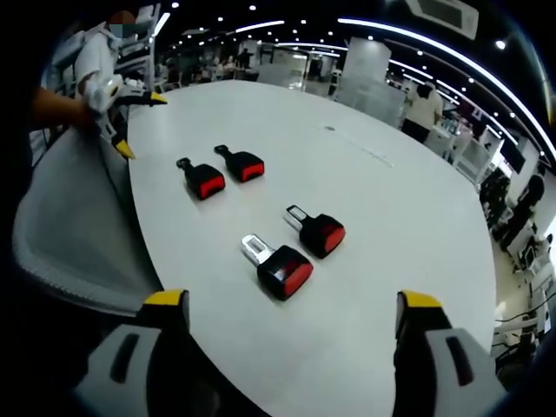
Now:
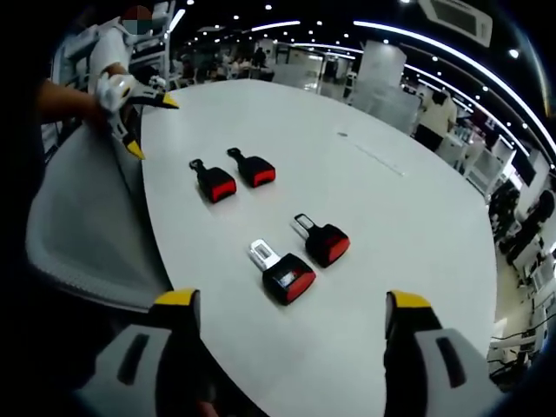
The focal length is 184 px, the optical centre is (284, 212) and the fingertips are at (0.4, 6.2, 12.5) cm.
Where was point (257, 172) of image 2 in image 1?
[246, 167]
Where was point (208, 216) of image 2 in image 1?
[197, 213]
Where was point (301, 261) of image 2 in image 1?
[296, 253]
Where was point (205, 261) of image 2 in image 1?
[195, 259]
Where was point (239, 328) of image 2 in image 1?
[235, 327]
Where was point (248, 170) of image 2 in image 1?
[236, 166]
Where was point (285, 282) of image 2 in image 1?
[281, 276]
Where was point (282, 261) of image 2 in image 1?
[277, 254]
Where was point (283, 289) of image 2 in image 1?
[280, 283]
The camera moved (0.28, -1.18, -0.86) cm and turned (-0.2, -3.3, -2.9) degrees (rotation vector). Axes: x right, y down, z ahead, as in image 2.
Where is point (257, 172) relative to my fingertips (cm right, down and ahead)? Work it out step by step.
Same point in image 1: (246, 167)
Lens distortion: small
With the camera's turn undone = (246, 167) rotated by (0.2, 3.3, 2.9) degrees = (259, 165)
Disparity in y = 165 - 172 = -7 px, too small to triangulate
Depth by eye ≈ 31.1 cm
Right of the camera = (x - centre x) * depth / focal length = (257 - 284) * 31.1 / 184 = -4.6 cm
Down from the camera = (y - centre y) * depth / focal length = (172 - 212) * 31.1 / 184 = -6.8 cm
From the fingertips = (right, down, depth) - fingertips = (-4.6, -6.8, 31.1) - (0.4, 6.2, 12.5) = (-5.0, -13.0, 18.6) cm
Would closing now pinch that exact spot? no
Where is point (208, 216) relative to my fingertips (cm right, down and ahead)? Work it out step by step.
Same point in image 1: (197, 213)
Lens distortion: small
With the camera's turn undone = (197, 213) rotated by (0.2, 3.3, 2.9) degrees = (210, 208)
Disparity in y = 208 - 216 = -8 px, too small to triangulate
Depth by eye ≈ 26.9 cm
Right of the camera ≈ -11.7 cm
Down from the camera ≈ 0.7 cm
From the fingertips = (right, down, depth) - fingertips = (-11.7, 0.7, 26.9) - (0.4, 6.2, 12.5) = (-12.1, -5.5, 14.4) cm
Would closing now pinch that exact spot? no
